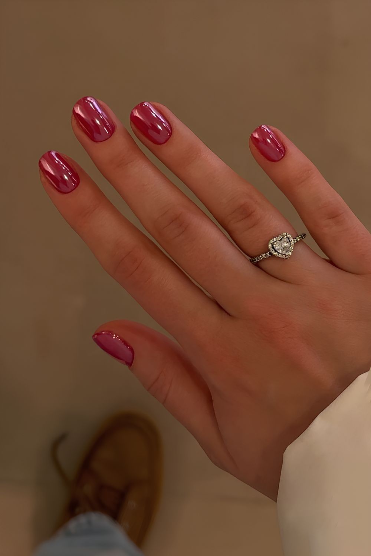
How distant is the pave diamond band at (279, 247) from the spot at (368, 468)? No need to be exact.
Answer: about 7 centimeters
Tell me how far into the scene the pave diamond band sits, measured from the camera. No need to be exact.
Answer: about 18 centimeters
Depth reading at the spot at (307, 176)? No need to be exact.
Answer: about 18 centimeters
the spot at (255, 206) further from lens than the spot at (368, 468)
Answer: yes
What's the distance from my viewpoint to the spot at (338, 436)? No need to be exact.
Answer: about 16 centimeters
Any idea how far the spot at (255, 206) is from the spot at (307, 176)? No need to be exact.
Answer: about 2 centimeters
